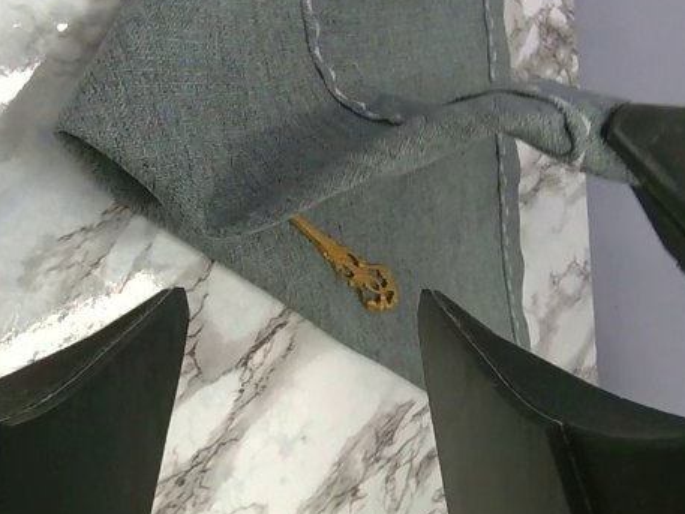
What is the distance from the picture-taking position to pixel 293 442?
0.975ft

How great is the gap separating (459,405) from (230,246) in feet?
0.517

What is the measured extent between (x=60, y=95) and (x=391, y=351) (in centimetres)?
22.2

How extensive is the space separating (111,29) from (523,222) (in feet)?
1.144

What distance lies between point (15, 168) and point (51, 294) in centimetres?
4.4

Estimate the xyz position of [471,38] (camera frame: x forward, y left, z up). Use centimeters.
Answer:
(37.2, -8.3, 14.1)

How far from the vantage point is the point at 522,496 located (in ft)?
0.248

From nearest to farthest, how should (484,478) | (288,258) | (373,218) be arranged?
1. (484,478)
2. (288,258)
3. (373,218)

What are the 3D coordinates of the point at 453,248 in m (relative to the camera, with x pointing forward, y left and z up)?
(0.383, -0.072, 0.006)

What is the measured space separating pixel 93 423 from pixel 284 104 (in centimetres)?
19.7

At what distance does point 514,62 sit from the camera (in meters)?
0.425

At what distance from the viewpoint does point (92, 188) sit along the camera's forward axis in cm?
20.5

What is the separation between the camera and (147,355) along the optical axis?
118 millimetres

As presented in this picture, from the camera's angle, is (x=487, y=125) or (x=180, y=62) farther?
(x=180, y=62)

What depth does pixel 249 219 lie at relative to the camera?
24.1cm

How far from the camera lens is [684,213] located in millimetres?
192

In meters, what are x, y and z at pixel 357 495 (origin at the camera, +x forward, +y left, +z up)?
(0.342, -0.008, -0.136)

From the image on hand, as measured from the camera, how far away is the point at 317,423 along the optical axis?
30.9 centimetres

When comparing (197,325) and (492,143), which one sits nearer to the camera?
(197,325)

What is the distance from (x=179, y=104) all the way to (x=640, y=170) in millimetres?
166

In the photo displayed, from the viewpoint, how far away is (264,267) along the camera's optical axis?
26.3 centimetres

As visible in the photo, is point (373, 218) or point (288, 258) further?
point (373, 218)

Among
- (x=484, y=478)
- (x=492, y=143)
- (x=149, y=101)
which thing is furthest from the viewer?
(x=492, y=143)
